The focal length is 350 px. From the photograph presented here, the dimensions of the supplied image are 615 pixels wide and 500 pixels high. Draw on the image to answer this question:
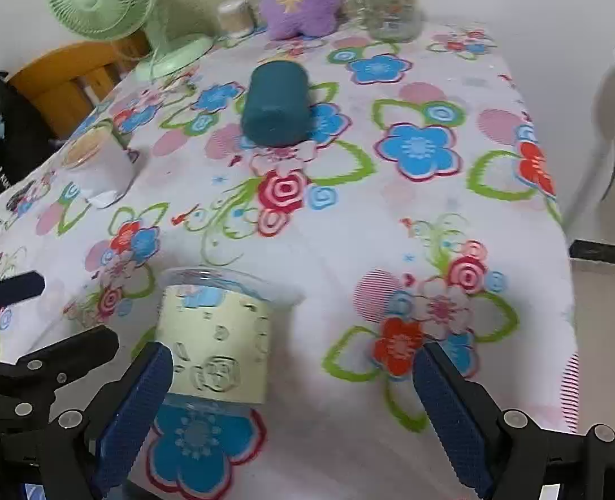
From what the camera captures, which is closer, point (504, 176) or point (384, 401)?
point (384, 401)

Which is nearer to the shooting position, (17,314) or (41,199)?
(17,314)

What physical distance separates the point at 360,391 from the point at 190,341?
103 millimetres

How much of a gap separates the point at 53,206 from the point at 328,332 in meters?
0.42

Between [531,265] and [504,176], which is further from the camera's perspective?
[504,176]

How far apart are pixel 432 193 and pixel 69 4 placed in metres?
0.63

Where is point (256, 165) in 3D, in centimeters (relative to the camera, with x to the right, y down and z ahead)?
(-4.9, -8.3, 33.3)

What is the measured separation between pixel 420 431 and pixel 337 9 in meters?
0.60

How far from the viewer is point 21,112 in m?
0.76

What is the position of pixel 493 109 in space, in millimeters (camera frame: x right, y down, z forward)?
(205, -154, 320)

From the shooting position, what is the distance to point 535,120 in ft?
2.00

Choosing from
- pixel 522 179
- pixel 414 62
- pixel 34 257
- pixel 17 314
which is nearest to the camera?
pixel 522 179

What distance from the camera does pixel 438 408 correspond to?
0.09 m

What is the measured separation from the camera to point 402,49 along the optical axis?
43.0 cm

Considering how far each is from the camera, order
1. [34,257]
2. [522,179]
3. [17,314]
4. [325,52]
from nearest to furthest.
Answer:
[522,179]
[17,314]
[34,257]
[325,52]

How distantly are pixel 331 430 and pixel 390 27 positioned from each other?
50.4cm

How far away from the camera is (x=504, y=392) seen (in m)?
0.17

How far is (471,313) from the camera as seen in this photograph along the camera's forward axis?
207 mm

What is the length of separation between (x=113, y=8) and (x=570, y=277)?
0.68m

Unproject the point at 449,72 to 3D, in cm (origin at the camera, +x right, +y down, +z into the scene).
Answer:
(18.3, -22.6, 37.5)

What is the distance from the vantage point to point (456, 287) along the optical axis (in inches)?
8.67

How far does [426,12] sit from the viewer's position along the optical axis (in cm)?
50.4

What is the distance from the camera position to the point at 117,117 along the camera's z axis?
494 millimetres
